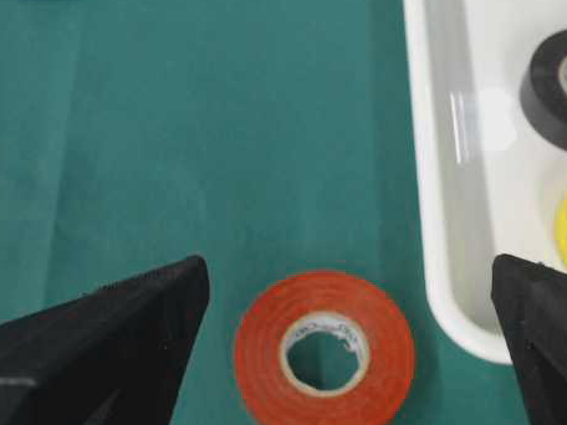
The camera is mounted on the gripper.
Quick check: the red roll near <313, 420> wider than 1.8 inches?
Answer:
Yes.
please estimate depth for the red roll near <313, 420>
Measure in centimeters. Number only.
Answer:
31.3
